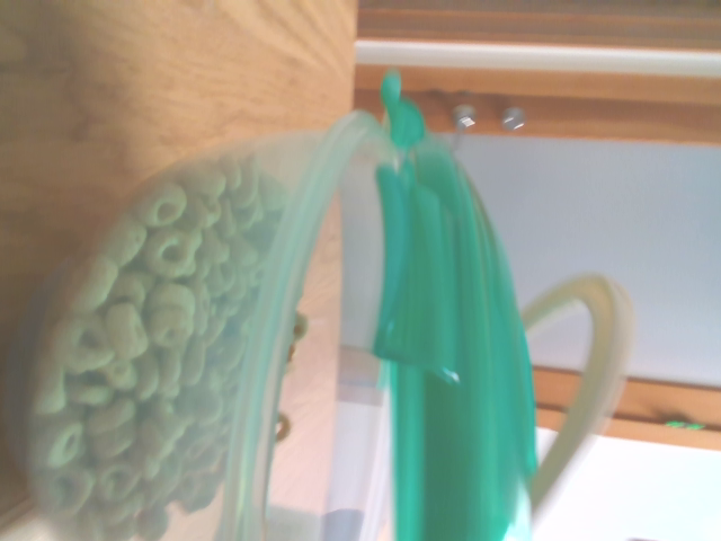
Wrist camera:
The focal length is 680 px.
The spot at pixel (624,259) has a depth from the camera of 8 feet.
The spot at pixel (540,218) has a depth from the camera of 8 feet.
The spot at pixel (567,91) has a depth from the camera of 8 feet.
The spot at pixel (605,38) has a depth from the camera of 8 feet.
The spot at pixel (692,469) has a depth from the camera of 7 feet.
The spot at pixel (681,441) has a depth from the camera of 7 feet.
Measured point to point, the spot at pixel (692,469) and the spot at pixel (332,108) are 7 feet apart.
